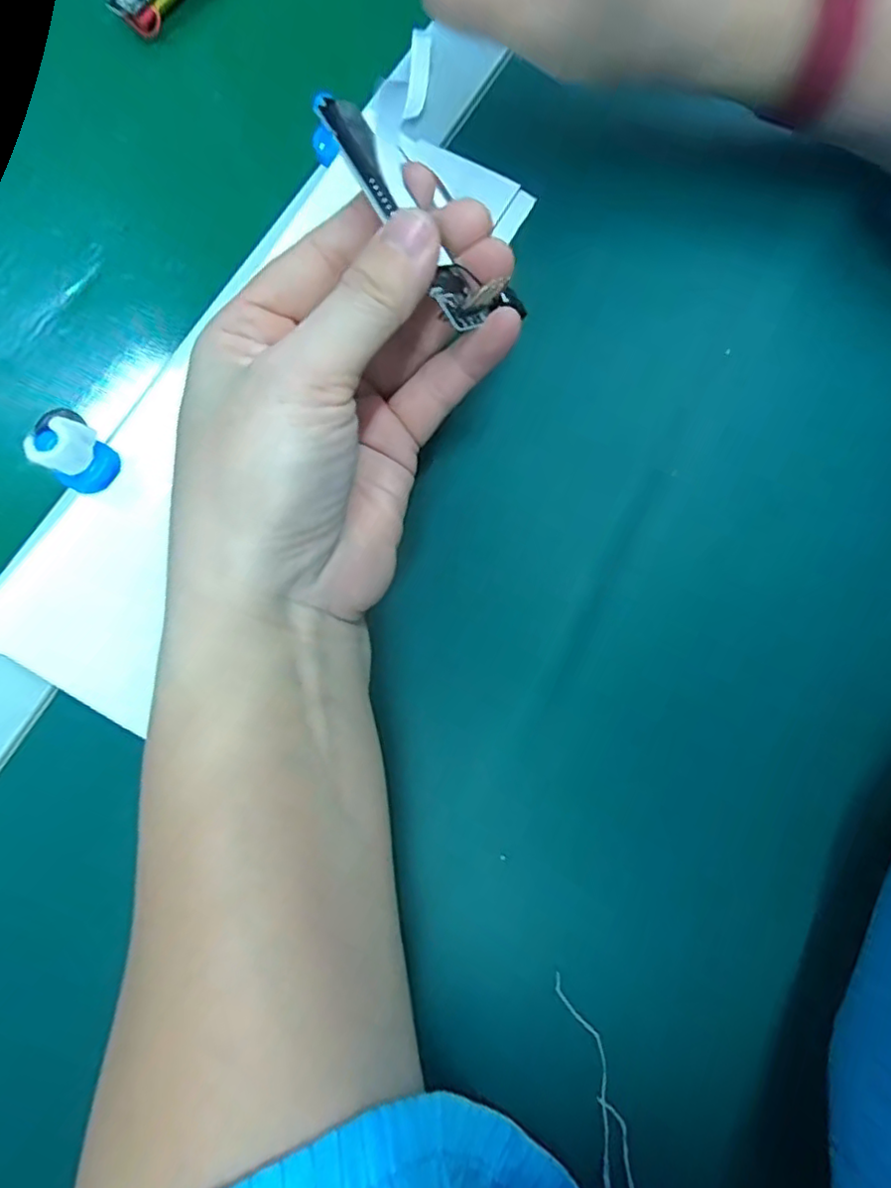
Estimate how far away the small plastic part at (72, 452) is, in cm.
19.9
